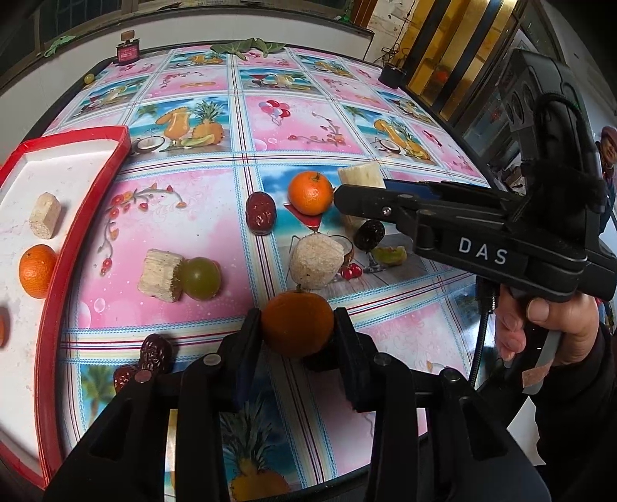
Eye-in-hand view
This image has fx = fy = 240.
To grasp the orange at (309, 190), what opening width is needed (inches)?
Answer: 1.3 in
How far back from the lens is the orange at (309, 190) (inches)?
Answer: 6.5 in
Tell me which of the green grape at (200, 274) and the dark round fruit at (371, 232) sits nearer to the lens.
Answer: the green grape
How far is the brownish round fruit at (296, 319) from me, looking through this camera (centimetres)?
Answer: 10.3 cm
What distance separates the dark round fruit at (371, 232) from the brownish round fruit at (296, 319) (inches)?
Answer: 3.8 in
